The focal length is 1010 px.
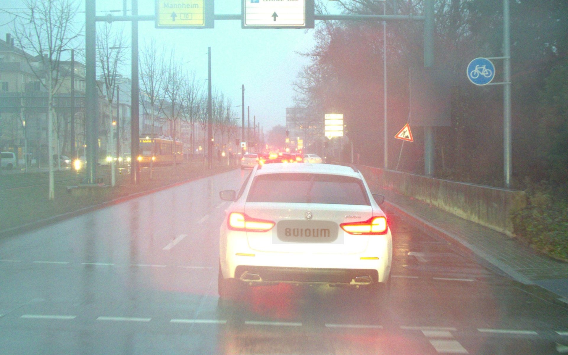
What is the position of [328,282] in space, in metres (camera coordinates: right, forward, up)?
(0.45, 9.69, -1.03)

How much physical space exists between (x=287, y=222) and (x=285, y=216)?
0.07m

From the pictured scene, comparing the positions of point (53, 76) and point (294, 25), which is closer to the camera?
point (53, 76)

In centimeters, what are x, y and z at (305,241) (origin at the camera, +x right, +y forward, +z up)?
(23, 970, -65)

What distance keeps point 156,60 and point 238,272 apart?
23634 mm

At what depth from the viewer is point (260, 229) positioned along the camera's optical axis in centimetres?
965

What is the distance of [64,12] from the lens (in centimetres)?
2758

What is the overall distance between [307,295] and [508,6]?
16.9m

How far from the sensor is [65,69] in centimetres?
2799

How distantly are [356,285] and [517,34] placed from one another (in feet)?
43.9

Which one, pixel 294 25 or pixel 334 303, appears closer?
pixel 334 303

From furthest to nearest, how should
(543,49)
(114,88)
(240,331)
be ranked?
(114,88) → (543,49) → (240,331)

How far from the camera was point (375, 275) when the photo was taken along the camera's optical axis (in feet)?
31.8

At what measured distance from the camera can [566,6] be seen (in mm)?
22434

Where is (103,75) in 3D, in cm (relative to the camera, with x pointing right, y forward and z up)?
(-575, 3276, 316)

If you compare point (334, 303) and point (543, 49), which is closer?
point (334, 303)

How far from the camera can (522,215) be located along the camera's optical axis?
18.0 meters

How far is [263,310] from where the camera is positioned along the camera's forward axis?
9648 mm

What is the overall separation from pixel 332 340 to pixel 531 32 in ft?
48.4

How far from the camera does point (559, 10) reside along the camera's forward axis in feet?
72.8

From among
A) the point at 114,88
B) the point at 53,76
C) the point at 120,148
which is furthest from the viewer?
the point at 120,148

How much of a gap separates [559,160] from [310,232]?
434 inches

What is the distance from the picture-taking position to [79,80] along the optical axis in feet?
92.9
